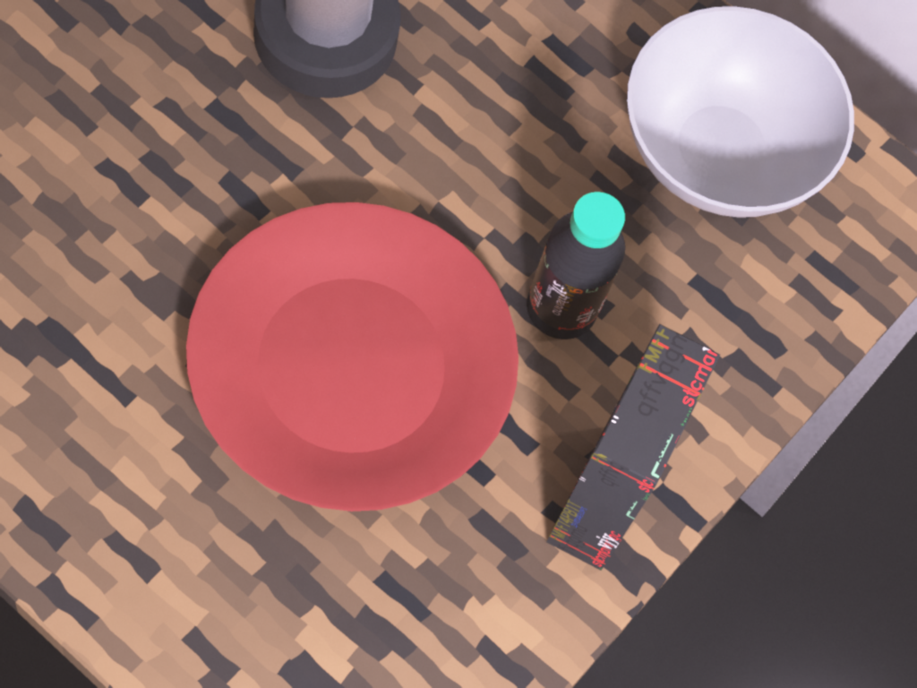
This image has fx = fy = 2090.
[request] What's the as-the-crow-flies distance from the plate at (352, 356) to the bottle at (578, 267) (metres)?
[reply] 0.16 m.
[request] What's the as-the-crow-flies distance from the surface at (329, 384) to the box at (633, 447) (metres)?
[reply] 0.25 m.
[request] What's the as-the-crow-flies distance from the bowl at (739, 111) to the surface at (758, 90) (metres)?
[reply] 0.02 m.
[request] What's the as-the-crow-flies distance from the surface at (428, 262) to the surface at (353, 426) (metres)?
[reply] 0.12 m.
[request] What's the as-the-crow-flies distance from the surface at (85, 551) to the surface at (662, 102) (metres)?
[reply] 0.48 m.
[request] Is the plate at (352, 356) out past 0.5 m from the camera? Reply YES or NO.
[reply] YES.
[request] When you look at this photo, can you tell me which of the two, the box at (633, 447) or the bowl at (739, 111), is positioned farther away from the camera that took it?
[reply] The bowl.
